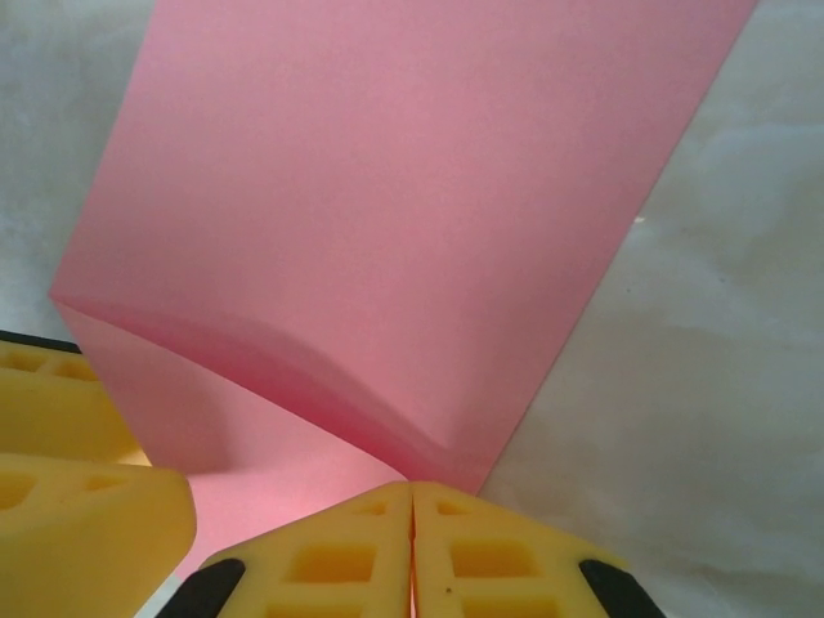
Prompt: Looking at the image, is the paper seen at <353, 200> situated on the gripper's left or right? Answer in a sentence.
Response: The lateral correction needed for the paper seen at <353, 200> is to the left.

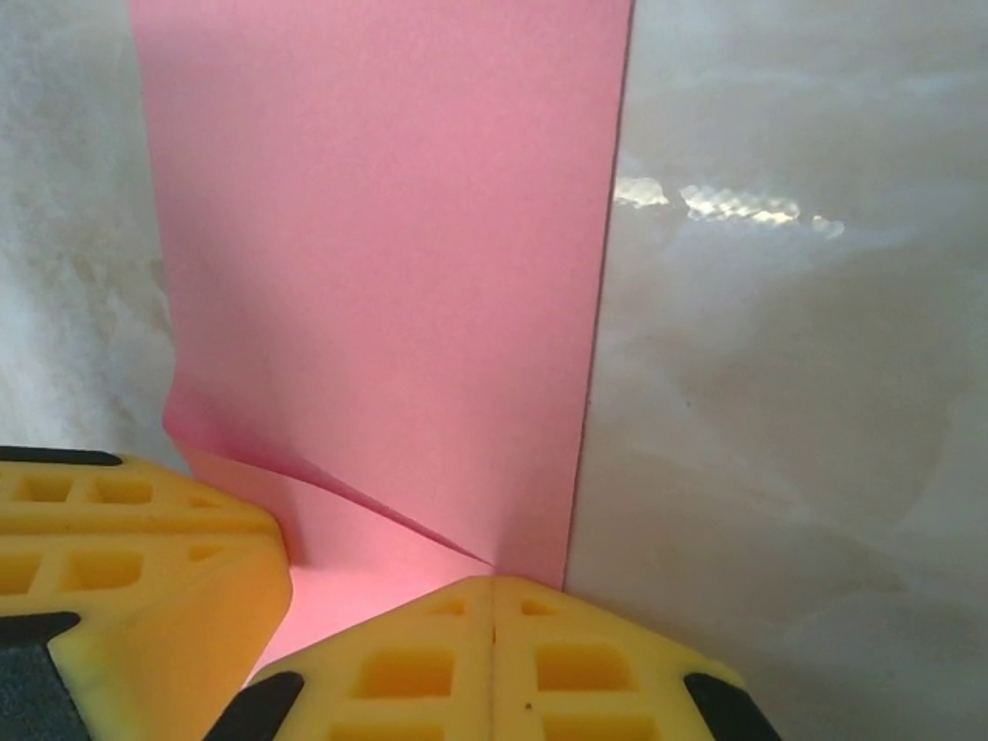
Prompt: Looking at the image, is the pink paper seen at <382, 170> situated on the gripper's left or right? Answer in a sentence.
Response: The lateral correction needed for the pink paper seen at <382, 170> is to the left.

